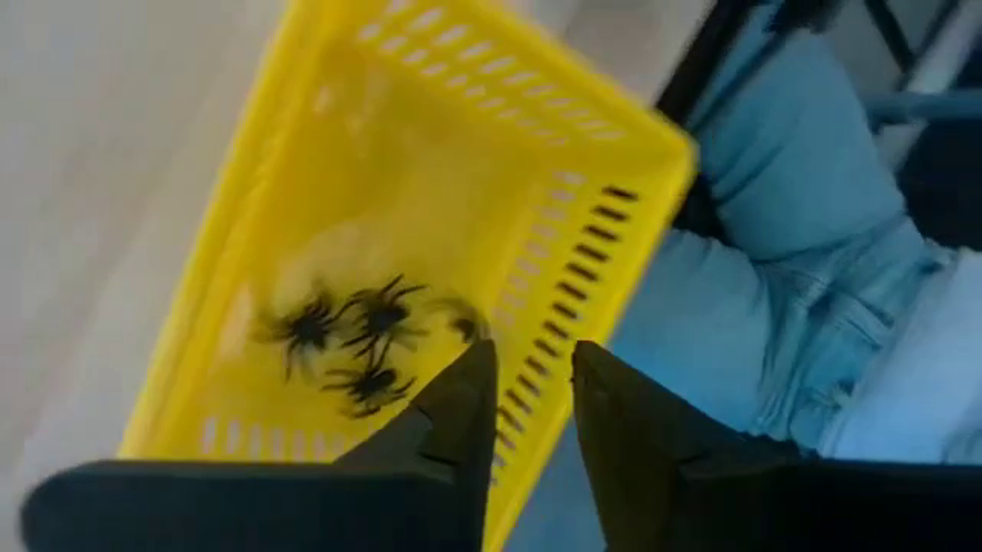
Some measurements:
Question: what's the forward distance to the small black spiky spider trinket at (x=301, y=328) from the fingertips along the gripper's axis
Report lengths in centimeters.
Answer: 5.5

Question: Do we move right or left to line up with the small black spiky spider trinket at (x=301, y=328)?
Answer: left

